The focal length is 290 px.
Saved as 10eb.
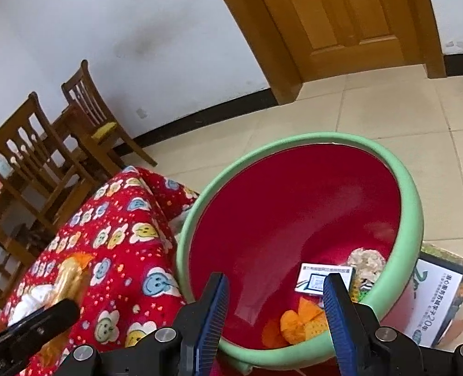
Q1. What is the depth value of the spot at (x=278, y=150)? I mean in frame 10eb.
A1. about 329 mm

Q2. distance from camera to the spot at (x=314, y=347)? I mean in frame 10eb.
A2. about 157 mm

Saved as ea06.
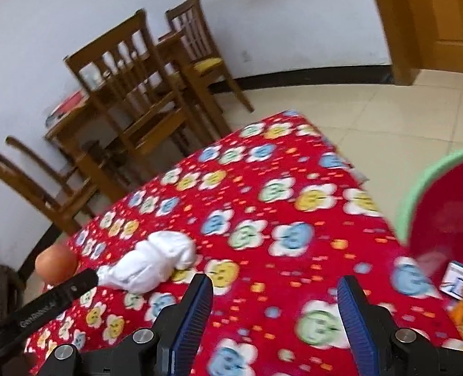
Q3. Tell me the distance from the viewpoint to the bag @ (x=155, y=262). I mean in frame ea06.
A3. about 264 mm

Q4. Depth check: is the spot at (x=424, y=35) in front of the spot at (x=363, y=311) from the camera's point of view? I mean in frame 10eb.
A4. no

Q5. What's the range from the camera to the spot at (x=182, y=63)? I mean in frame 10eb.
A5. about 1693 mm

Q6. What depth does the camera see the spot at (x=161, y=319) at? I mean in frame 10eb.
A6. about 197 mm

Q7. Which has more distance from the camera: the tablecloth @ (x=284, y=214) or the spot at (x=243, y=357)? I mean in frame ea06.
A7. the tablecloth @ (x=284, y=214)

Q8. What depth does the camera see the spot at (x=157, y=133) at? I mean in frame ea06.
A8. about 1283 mm

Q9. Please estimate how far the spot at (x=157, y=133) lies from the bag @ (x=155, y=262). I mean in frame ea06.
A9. about 1102 mm

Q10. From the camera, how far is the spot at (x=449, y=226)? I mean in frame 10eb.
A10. about 618 mm

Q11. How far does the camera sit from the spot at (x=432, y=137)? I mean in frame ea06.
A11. about 960 mm

